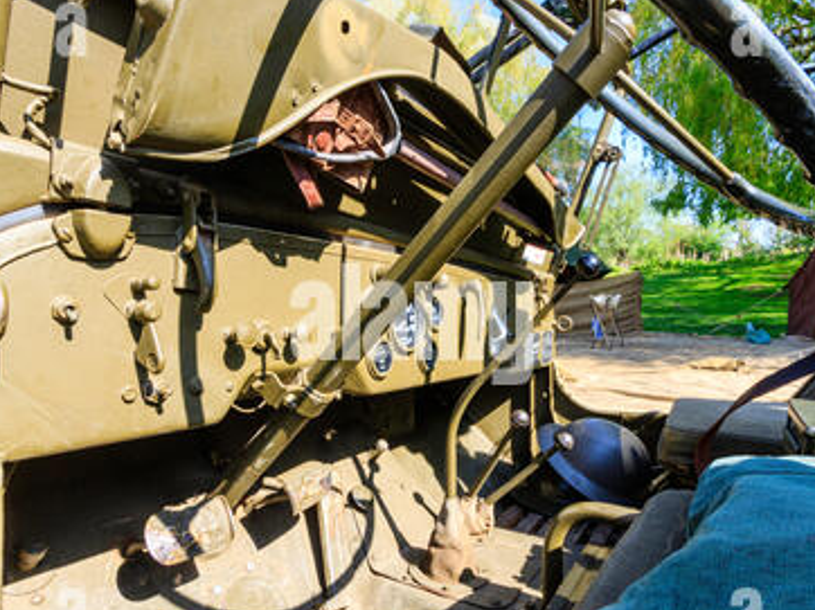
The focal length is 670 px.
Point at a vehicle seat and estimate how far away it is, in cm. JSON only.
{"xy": [627, 568], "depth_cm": 80.6}
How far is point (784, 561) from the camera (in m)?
0.616
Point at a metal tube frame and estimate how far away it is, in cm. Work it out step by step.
Position in the image: (566, 527)
Edge pixels: (543, 606), (608, 505)
Size in the image = √((608 - 543)² + (606 - 505)²) = 120 px
True size ≈ 17.2 cm
Depth = focal length × true size / size in the image = 670 × 17.2 / 120 = 96.0 cm
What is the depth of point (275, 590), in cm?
141.7
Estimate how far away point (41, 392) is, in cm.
89.4
